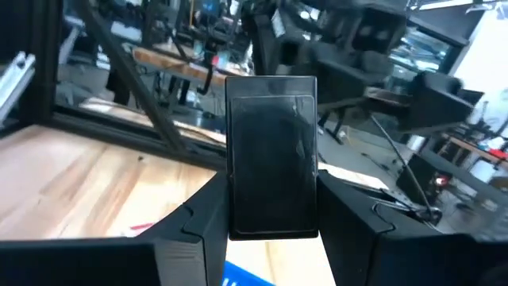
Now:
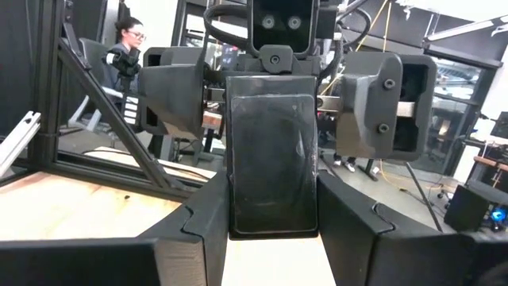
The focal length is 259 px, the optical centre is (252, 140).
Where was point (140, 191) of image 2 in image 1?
[153, 152]
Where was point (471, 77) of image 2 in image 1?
[438, 52]
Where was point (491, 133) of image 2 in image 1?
hidden
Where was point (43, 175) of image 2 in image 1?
[40, 129]
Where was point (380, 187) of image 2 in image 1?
[345, 151]
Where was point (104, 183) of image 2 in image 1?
[112, 141]
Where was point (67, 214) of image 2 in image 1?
[84, 177]
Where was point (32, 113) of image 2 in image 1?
[25, 55]
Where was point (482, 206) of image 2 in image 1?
[430, 173]
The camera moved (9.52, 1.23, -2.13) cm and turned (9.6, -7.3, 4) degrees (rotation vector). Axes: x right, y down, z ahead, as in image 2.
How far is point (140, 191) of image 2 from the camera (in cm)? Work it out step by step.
In image 1: (153, 152)
Lens distortion: small
Without the rotation = (153, 152) rotated by (-9.6, 7.3, -4) degrees = (190, 201)
Shift in x = 190 − 140 = 50 px
Pixels from centre = 190 − 252 = -62 px
Depth = (focal length × move right − pixels from centre × move ahead) ÷ shift = (259 × 9.52 − (-62) × (-2.13)) ÷ 50 = (2465.68 − 132.06) ÷ 50 = 2333.62 ÷ 50 = 46.7 cm
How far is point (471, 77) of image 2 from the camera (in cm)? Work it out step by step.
In image 1: (438, 52)
Lens distortion: small
Without the rotation = (438, 52) rotated by (-9.6, 7.3, -4) degrees = (476, 77)
Shift in x = 476 − 471 = 5 px, too small to triangulate
Estimated depth ≈ 408.4 cm
